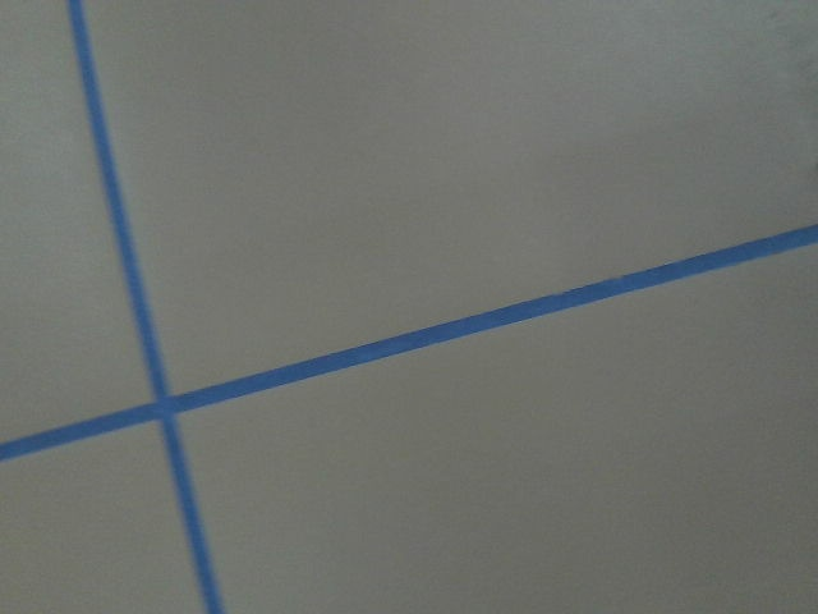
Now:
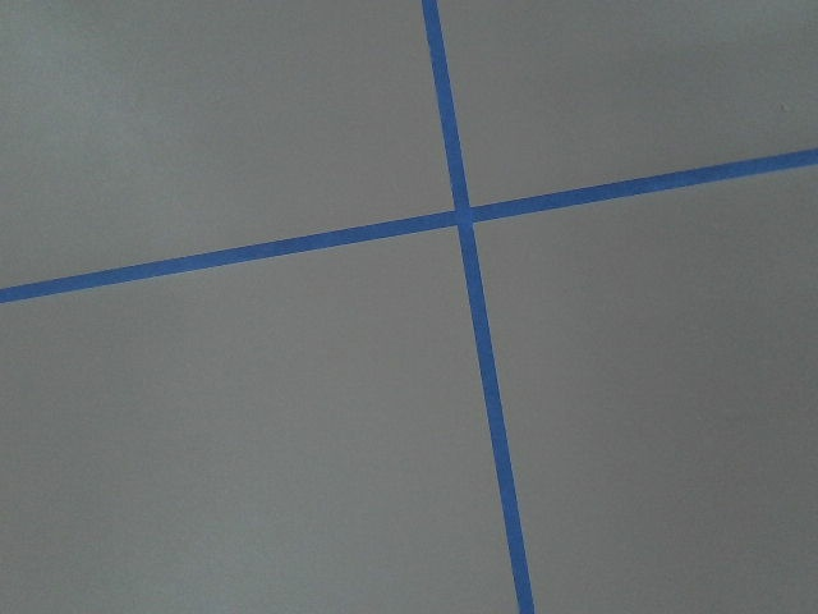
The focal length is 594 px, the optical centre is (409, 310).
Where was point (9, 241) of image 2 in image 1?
out of view
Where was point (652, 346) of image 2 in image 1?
[383, 540]
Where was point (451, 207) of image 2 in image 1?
[151, 399]
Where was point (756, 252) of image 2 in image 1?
[487, 420]
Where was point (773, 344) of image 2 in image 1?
[519, 527]
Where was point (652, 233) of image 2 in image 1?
[371, 408]
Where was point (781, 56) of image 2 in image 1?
[490, 203]
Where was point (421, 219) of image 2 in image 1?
[119, 413]
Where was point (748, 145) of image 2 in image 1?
[465, 300]
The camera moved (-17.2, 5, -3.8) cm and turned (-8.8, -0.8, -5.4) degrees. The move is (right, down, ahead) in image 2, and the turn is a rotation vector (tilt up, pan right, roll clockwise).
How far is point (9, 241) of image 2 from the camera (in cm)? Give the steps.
Same point in image 1: out of view, so can't triangulate
Depth ≈ 41.0 cm
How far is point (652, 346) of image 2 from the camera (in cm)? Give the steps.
Same point in image 1: (383, 540)
Lens distortion: small
Corrected for the turn = (383, 540) rotated by (8.8, 0.8, 5.4) degrees = (376, 437)
Parallax in x = 376 − 652 = -276 px
Pixels from centre = 376 − 409 = -33 px
Depth = (focal length × move right − pixels from centre × move ahead) / parallax = (594 × (-17.2) − (-33) × (-3.8)) / (-276) = (-10216.8 − 125.4) / (-276) = -10342.2 / (-276) = 37.5 cm
